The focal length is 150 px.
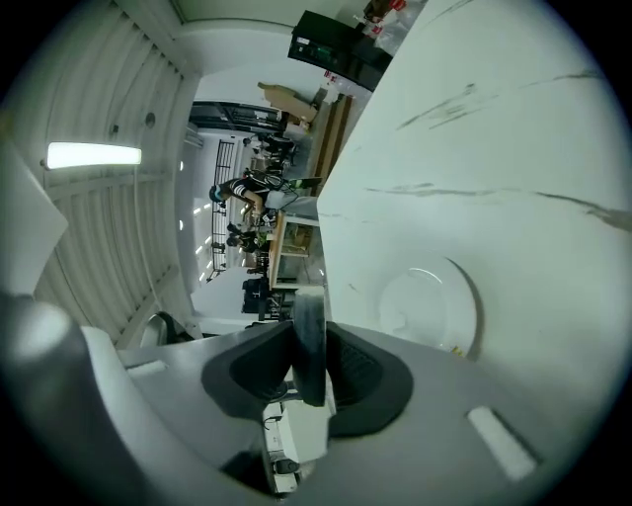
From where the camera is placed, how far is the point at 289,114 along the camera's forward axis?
10.302 ft

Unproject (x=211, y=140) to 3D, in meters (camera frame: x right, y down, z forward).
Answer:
(-4.940, -5.479, 5.495)

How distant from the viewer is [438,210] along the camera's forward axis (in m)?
0.130

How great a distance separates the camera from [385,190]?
0.209 m

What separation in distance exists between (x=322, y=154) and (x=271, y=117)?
143.67 inches

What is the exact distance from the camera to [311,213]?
1827 millimetres

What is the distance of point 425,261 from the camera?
143 mm

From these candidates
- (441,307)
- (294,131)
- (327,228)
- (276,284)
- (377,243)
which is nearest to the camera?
(441,307)

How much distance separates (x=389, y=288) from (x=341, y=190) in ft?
0.851

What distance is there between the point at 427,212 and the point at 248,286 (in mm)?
5377

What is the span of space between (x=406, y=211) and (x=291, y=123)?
175.31 inches

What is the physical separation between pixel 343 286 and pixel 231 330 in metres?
5.560

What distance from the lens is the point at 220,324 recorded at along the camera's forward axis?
414.0cm

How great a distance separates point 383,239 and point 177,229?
12.315 ft

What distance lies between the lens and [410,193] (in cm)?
16.6

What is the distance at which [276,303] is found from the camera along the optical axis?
143.54 inches

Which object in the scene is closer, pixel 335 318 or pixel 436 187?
pixel 436 187

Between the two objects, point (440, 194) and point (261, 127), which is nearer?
point (440, 194)

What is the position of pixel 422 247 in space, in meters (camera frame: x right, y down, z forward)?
(0.126, -0.005, 0.149)

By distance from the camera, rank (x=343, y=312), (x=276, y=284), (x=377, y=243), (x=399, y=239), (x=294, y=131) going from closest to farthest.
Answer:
(x=399, y=239) → (x=377, y=243) → (x=343, y=312) → (x=276, y=284) → (x=294, y=131)

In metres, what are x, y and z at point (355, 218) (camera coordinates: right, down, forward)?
(0.084, -0.066, 0.284)

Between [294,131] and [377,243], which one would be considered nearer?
[377,243]

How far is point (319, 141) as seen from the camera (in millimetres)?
2364
